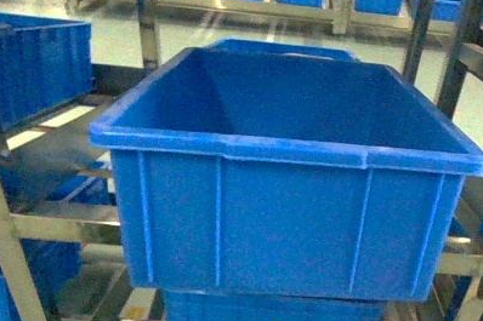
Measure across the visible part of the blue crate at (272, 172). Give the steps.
True span ≈ 31.6 cm
Edge pixels: (112, 166), (462, 181)
Apparent span = √((462 − 112)² + (181 − 166)²) = 350 px
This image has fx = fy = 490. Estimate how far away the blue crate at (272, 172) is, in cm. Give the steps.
Distance = focal length × true span ÷ apparent span = 490 × 31.6 ÷ 350 = 44.2 cm
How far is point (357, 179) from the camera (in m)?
0.437
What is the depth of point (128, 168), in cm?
42.7
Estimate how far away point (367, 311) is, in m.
0.926
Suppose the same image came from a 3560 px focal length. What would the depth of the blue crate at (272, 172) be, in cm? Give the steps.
Distance = focal length × true span ÷ apparent span = 3560 × 31.6 ÷ 350 = 321.4 cm
